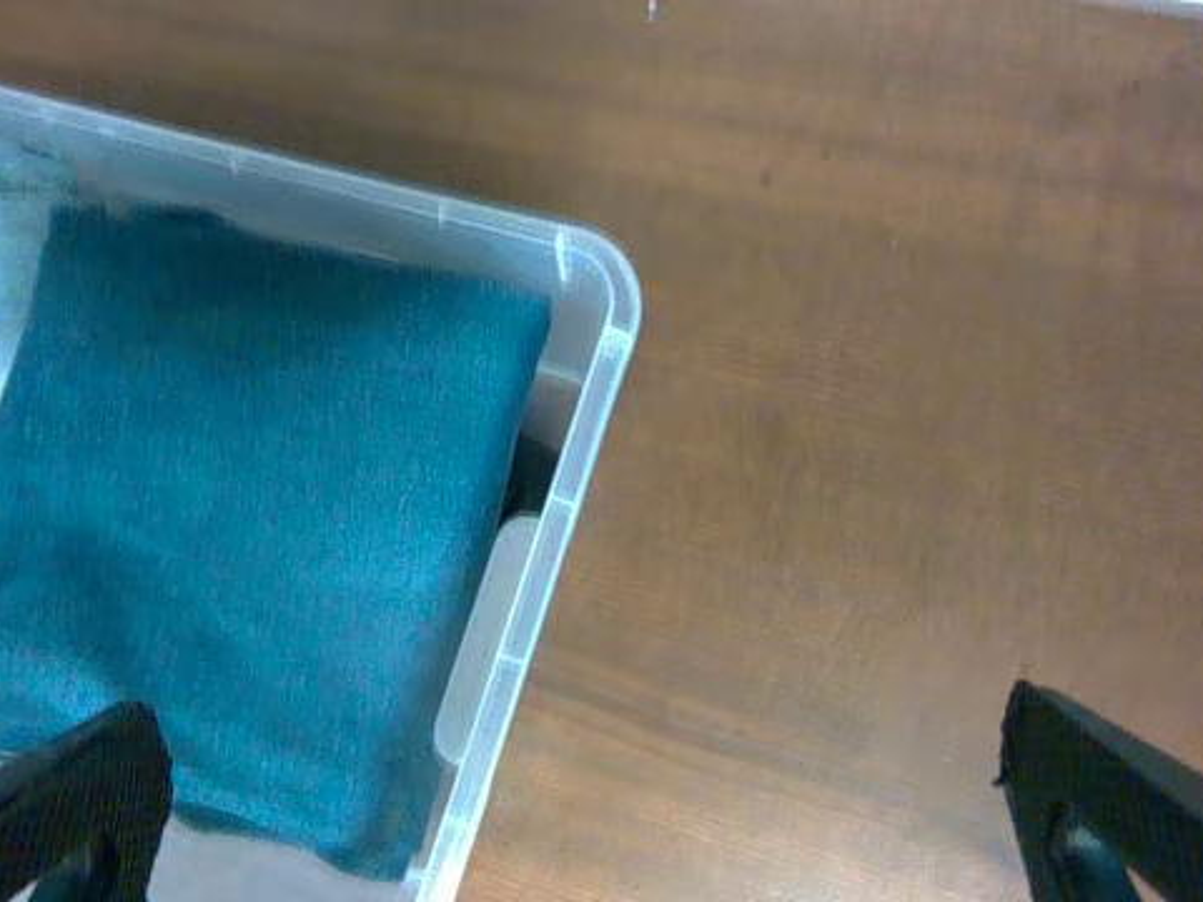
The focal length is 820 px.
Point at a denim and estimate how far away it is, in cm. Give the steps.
Position in the image: (234, 512)
Opposite edges: (175, 759), (297, 250)
Apparent size = √((297 − 175)² + (759 − 250)²) = 523 px
Physical size ≈ 18.5 cm
Depth = focal length × physical size / apparent size = 820 × 18.5 / 523 = 29.0 cm
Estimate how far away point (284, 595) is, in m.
0.296
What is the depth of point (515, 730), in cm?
37.5
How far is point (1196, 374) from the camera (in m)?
0.371
